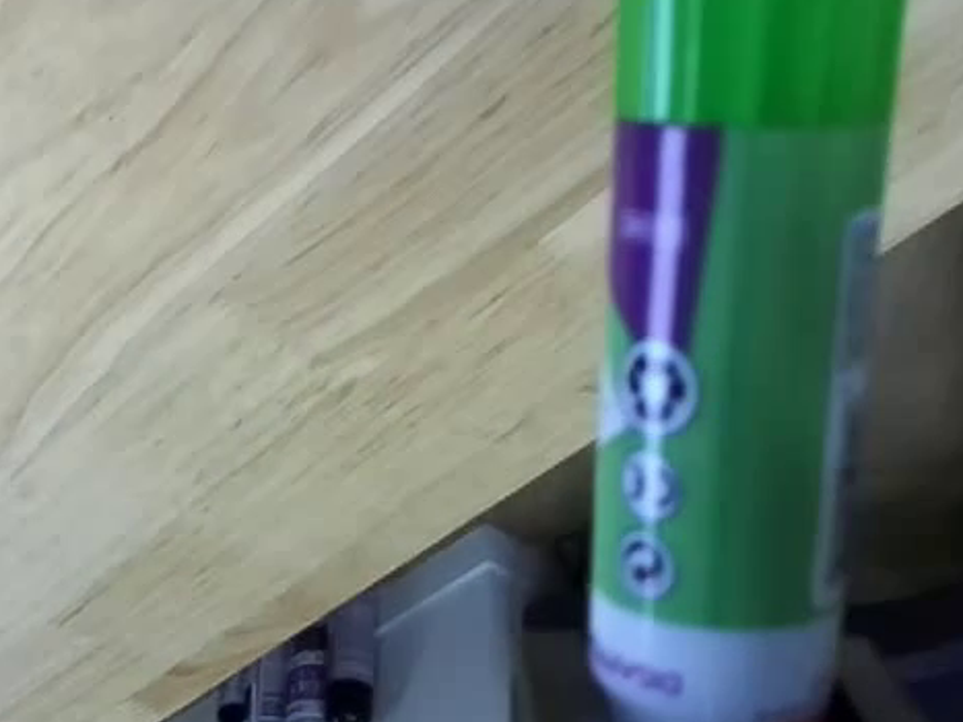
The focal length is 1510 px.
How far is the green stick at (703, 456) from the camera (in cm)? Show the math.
Real span ~ 2.4 cm
Opposite edges: (599, 446), (853, 472)
Span in pixels = sqrt((853 - 599)**2 + (472 - 446)**2) = 255 px
Depth = focal length * real span / span in pixels = 1510 * 2.4 / 255 = 14.2 cm
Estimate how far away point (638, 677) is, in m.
0.15
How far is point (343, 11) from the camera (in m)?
0.34
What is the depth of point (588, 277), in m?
0.41
